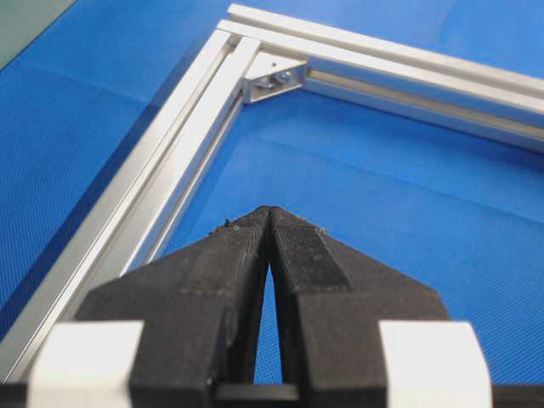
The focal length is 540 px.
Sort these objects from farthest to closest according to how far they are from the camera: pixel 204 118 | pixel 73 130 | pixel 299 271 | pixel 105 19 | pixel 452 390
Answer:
pixel 105 19 → pixel 73 130 → pixel 204 118 → pixel 299 271 → pixel 452 390

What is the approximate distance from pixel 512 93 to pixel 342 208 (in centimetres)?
12.3

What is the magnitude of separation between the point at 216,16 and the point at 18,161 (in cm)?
17.1

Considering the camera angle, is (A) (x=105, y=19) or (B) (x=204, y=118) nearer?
(B) (x=204, y=118)

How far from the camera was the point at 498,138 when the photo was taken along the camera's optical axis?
1.059ft

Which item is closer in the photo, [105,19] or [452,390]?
[452,390]

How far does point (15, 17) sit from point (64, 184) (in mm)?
140

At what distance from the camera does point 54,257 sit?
25.3 cm

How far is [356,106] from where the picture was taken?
330mm

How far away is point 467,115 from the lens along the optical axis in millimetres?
317

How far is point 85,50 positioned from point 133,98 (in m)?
0.057

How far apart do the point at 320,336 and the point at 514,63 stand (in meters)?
0.357

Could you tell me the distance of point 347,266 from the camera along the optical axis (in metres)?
0.091

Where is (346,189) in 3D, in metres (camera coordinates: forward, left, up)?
(0.290, -0.045, 0.006)

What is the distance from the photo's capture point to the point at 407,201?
0.946 ft

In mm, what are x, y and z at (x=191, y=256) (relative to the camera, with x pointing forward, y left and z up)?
(98, 13, -10)

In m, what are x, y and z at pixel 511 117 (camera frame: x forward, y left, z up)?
(0.312, -0.144, 0.048)

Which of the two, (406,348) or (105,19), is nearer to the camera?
(406,348)

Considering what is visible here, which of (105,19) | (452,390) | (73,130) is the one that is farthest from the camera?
(105,19)

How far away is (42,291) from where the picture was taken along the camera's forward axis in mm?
204

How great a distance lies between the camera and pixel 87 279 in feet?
0.720

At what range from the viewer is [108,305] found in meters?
0.074

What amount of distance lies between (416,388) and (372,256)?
8.20 inches
